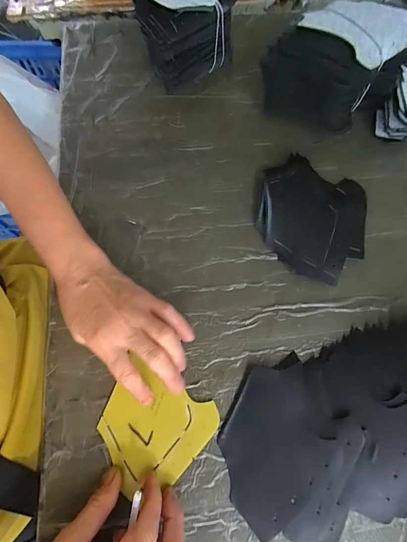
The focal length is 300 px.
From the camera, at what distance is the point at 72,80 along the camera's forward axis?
40.2 centimetres

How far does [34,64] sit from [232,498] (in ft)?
3.32

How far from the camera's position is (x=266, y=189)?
0.34 metres

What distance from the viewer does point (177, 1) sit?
12.24 inches

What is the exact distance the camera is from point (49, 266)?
27.3 cm

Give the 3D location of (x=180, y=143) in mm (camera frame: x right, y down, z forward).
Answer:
(-30, -164, 380)

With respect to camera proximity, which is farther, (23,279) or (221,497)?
(23,279)

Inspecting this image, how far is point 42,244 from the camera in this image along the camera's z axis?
0.890 feet

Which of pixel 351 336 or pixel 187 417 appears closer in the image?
pixel 187 417

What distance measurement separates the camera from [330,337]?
31.3cm

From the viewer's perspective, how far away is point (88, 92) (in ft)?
1.31

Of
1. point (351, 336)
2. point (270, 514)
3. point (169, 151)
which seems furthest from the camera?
point (169, 151)

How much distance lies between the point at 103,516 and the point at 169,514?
0.05 m

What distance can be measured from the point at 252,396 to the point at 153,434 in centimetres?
10.0

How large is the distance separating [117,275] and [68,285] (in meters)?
0.04

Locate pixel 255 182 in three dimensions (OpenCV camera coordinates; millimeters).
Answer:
(65, -109, 366)

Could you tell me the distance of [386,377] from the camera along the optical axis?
28.9cm

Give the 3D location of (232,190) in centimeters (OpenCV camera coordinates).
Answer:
(3.6, -10.0, 36.5)

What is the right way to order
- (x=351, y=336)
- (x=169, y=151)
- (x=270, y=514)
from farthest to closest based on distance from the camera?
1. (x=169, y=151)
2. (x=351, y=336)
3. (x=270, y=514)

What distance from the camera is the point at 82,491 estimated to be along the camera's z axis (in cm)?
26.1

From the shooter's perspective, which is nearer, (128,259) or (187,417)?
(187,417)

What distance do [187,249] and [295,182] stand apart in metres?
0.15

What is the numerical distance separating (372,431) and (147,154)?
1.253 ft
